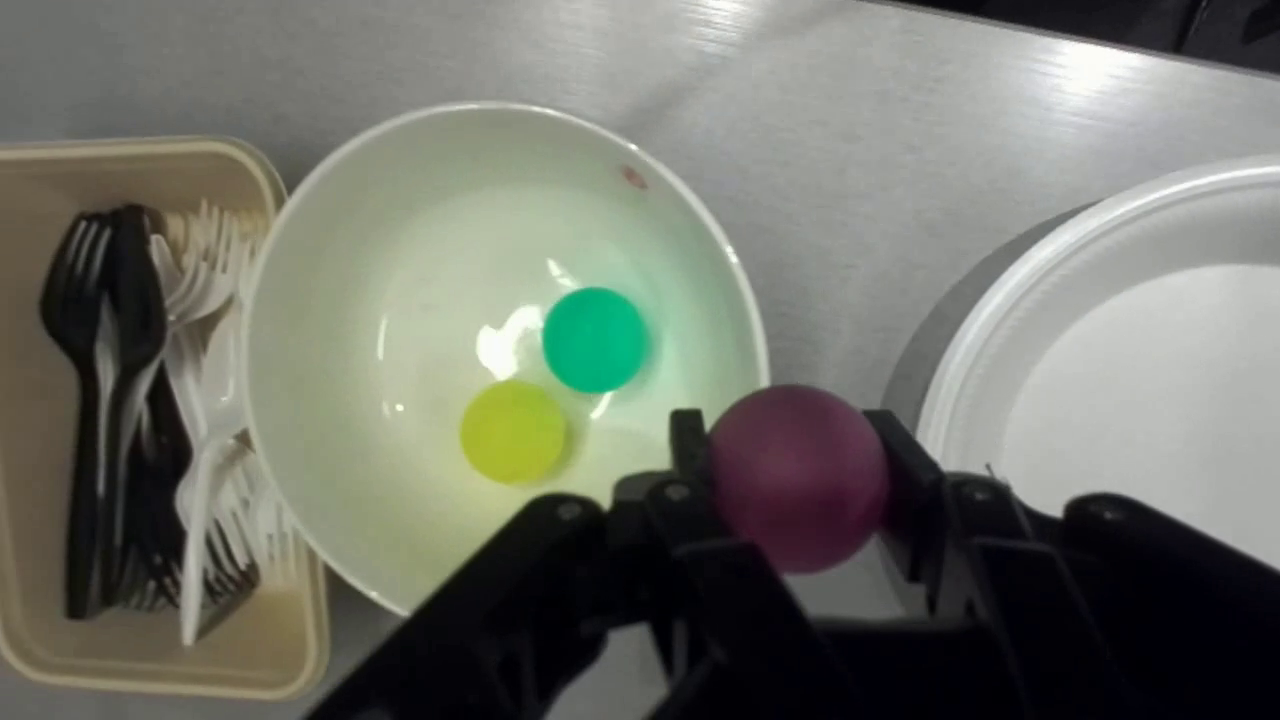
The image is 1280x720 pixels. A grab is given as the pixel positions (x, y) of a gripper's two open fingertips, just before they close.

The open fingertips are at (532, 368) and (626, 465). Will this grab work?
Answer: No

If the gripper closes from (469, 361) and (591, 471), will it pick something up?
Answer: Yes

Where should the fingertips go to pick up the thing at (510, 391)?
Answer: [[477, 364], [562, 490]]

